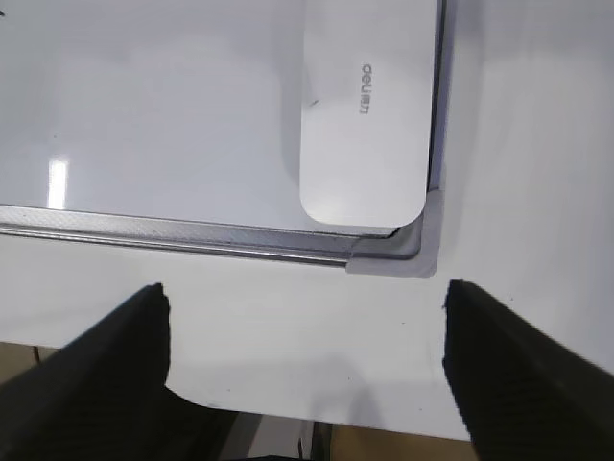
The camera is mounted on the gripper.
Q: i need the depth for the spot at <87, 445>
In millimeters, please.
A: 80mm from the camera.
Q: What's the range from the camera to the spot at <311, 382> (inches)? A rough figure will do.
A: Looks like 11in.
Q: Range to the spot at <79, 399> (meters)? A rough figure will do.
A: It's roughly 0.08m from the lens.
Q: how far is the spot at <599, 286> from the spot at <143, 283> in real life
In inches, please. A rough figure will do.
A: Approximately 10in.
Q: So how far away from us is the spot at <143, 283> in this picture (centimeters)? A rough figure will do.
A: Maybe 29cm.
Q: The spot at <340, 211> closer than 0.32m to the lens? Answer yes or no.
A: yes
